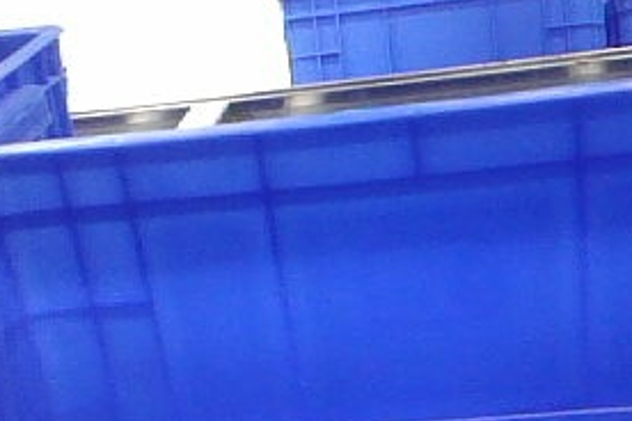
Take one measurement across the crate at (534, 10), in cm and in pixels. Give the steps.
True size ≈ 39.5 cm
Opposite edges: (286, 42), (602, 2)
Size in the image = √((602 - 286)² + (42 - 2)²) = 319 px
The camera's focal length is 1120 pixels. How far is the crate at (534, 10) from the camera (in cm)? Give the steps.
Distance from the camera = focal length × true size / size in the image = 1120 × 39.5 / 319 = 138.7 cm
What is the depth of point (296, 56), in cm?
143.4
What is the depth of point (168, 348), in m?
0.534
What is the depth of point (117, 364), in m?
0.540
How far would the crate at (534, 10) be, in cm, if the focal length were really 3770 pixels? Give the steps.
Distance from the camera = focal length × true size / size in the image = 3770 × 39.5 / 319 = 466.8 cm
